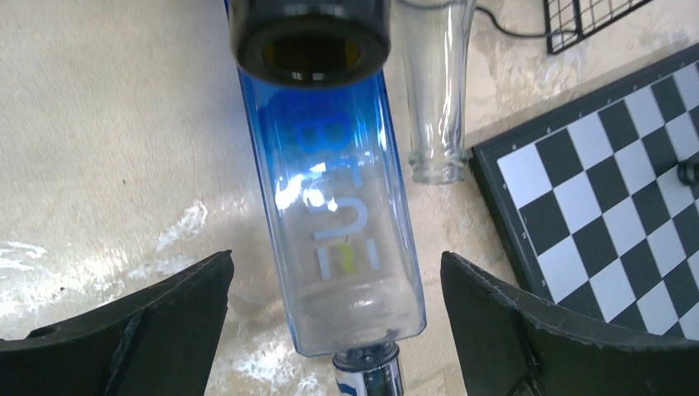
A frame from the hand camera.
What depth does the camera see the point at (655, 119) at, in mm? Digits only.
293
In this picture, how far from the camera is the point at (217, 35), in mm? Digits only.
202
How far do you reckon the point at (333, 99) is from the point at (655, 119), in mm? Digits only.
299
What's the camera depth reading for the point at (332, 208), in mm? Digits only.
152
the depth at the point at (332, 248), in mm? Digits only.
153
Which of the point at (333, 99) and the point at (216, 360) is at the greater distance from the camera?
point at (216, 360)
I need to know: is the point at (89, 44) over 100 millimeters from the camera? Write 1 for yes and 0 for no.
1
